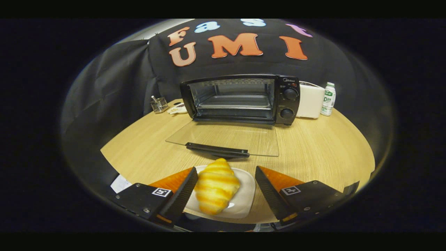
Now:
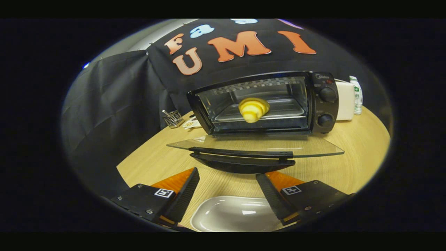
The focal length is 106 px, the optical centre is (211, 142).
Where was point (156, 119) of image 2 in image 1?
[141, 104]
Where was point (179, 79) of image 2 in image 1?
[170, 69]
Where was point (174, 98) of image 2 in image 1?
[161, 85]
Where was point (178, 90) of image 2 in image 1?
[167, 78]
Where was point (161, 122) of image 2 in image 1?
[145, 107]
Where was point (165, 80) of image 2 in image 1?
[156, 67]
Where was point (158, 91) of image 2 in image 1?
[147, 79]
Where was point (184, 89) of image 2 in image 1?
[172, 79]
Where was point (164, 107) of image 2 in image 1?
[150, 93]
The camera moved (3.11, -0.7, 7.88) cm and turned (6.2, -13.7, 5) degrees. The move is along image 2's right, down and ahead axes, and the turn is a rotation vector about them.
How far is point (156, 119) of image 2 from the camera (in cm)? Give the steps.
Match in image 1: (141, 104)
Lens distortion: too large to triangulate
Depth by eye ≈ 90.4 cm
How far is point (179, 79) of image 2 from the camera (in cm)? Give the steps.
Match in image 1: (170, 69)
Lens distortion: too large to triangulate
Depth by eye ≈ 77.7 cm
